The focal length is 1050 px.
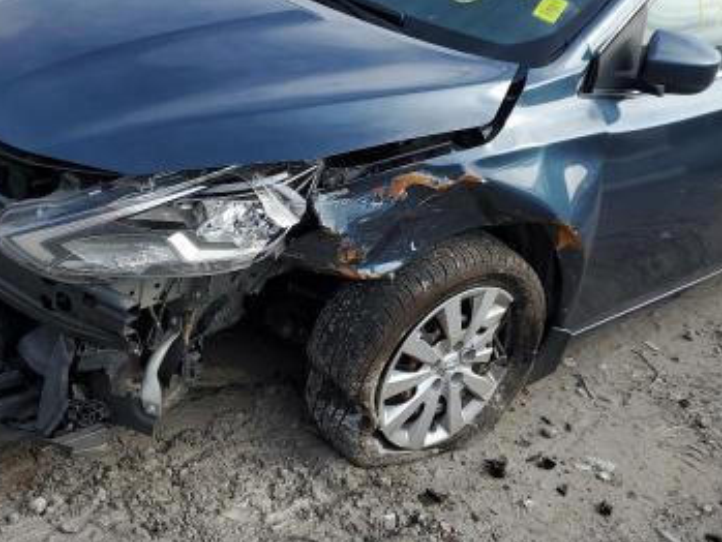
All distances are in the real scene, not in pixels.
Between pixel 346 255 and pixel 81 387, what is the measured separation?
2.35ft

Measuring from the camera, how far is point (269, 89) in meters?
2.56

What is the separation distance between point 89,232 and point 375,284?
0.80 metres

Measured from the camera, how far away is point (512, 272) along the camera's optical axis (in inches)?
118

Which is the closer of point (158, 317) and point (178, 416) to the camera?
point (158, 317)

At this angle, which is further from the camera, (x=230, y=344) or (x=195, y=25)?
(x=230, y=344)

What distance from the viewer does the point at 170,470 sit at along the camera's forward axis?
2.91 metres

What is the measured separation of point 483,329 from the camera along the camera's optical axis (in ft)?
10.1

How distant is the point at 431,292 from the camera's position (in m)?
2.81

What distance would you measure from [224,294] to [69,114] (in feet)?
1.84

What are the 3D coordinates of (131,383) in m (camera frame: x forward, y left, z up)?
(2.50, 0.54, -0.26)

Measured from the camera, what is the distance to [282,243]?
251 centimetres

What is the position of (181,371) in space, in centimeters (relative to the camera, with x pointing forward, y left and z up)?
(258, 44, -24)

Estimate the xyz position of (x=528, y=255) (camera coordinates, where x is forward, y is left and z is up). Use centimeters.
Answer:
(315, -50, 5)

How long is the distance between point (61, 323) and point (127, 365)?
18 centimetres

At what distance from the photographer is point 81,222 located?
7.55 feet

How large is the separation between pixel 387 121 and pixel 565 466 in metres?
1.37

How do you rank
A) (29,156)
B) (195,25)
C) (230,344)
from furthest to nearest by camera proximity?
(230,344), (195,25), (29,156)

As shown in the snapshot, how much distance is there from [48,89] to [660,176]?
1854 mm

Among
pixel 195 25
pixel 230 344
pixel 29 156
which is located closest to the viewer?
pixel 29 156

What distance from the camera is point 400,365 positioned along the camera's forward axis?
2.98 m

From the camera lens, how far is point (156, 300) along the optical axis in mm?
2397

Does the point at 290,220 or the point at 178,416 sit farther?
the point at 178,416
